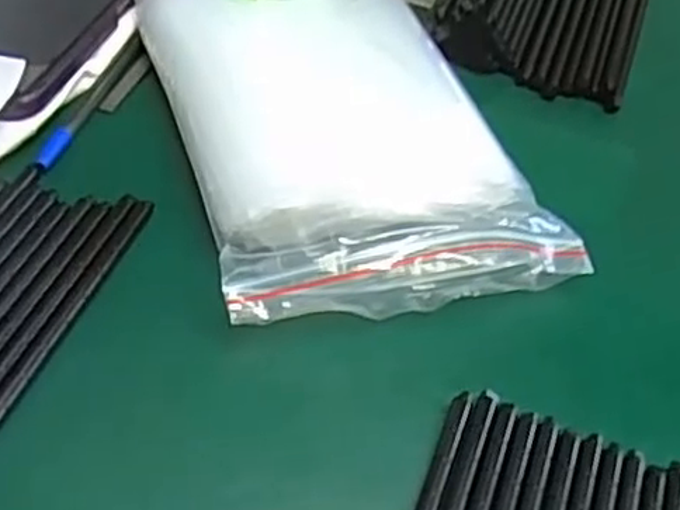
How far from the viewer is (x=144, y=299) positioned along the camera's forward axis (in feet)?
1.227

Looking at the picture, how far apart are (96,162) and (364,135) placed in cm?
12.4

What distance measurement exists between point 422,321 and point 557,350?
5.6cm

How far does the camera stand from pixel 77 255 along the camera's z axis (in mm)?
384

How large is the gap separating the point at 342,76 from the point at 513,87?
10.5 centimetres

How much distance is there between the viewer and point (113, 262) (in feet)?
1.259

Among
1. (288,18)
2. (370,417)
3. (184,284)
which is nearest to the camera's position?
(370,417)

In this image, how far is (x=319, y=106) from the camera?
17.14 inches

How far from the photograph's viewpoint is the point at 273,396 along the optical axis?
0.350 metres

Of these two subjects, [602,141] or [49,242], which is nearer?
[49,242]

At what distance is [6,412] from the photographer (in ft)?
1.086

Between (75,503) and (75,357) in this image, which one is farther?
(75,357)

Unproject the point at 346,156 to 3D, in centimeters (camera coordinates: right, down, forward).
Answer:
(0.3, -4.4, 41.3)

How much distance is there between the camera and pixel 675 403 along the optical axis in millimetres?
362

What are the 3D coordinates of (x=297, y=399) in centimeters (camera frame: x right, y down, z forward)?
(-1.6, 5.5, 34.9)

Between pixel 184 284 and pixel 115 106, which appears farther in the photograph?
pixel 115 106

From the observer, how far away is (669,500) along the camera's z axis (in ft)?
1.068

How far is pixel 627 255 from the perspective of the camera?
425 mm

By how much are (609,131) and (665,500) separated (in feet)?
0.725

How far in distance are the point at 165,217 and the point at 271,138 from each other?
0.059m

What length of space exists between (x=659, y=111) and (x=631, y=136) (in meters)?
0.027

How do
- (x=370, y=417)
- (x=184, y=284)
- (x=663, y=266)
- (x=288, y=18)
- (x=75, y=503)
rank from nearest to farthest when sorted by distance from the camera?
(x=75, y=503) < (x=370, y=417) < (x=184, y=284) < (x=663, y=266) < (x=288, y=18)

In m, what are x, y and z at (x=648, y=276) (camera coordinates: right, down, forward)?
(0.139, 0.009, 0.414)
